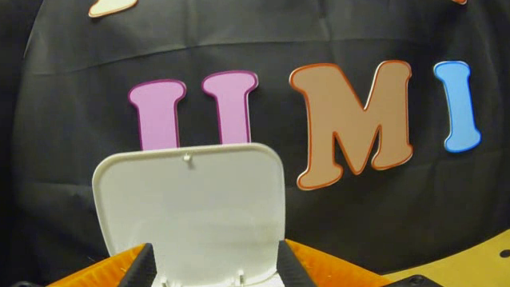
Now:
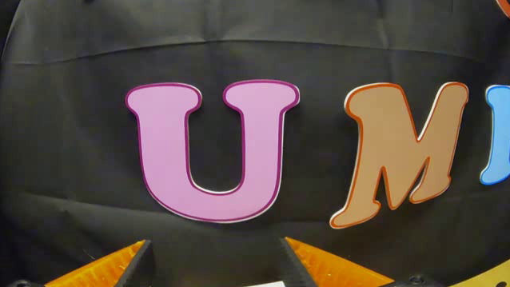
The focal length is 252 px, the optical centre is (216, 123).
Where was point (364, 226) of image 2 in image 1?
[332, 189]
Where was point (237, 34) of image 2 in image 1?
[211, 40]
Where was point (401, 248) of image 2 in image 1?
[378, 213]
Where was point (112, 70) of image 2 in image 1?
[116, 74]
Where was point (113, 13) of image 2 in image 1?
[116, 30]
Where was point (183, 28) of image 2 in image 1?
[169, 39]
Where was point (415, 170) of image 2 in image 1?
[369, 137]
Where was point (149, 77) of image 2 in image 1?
[145, 77]
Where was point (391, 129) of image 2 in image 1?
[338, 100]
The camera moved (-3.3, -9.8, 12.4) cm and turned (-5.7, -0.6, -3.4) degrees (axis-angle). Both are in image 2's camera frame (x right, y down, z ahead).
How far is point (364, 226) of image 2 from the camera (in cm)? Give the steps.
Same point in image 1: (332, 189)
Lens distortion: too large to triangulate
Estimated depth ≈ 40.6 cm
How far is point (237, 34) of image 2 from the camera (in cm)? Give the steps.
Same point in image 1: (211, 40)
Lens distortion: too large to triangulate
Estimated depth ≈ 42.3 cm
